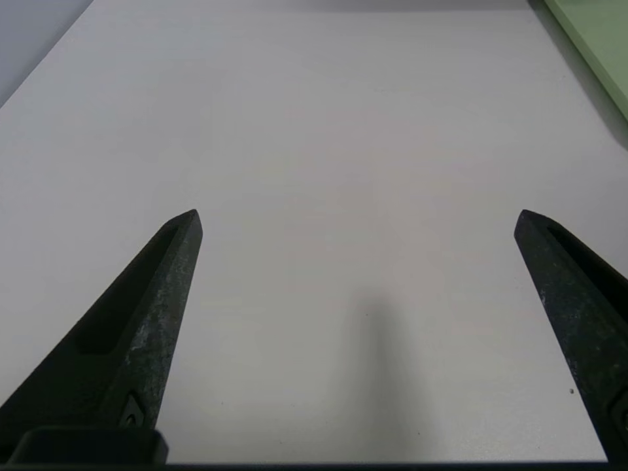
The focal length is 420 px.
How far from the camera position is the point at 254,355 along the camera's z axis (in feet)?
0.621

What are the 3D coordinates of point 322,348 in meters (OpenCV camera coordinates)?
(0.004, 0.051, 0.189)

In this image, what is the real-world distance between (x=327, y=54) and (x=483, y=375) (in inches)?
10.27

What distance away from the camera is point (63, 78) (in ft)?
1.090

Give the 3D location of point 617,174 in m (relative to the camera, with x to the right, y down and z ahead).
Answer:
(0.176, -0.035, 0.239)

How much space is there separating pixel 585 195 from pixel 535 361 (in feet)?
0.355

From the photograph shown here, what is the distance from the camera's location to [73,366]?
0.233 ft

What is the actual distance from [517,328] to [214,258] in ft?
0.494

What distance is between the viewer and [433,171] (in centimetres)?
24.9

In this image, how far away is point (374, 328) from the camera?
0.634ft

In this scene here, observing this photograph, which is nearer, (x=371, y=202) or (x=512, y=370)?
(x=512, y=370)

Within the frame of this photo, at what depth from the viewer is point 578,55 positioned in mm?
311

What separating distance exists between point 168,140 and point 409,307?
0.190 metres

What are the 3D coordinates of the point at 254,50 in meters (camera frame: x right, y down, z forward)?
(-0.048, -0.149, 0.339)

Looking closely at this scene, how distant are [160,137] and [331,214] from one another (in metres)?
0.133

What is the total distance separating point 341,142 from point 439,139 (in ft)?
0.203

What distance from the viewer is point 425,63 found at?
0.316 m

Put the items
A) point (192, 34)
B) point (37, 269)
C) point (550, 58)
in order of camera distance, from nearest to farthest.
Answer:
point (37, 269)
point (550, 58)
point (192, 34)

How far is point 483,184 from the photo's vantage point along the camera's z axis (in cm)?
24.1

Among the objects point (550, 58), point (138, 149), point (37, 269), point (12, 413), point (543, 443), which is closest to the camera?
point (12, 413)

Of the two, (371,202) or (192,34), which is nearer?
(371,202)

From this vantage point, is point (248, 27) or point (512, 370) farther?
point (248, 27)

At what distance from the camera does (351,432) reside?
6.62 inches
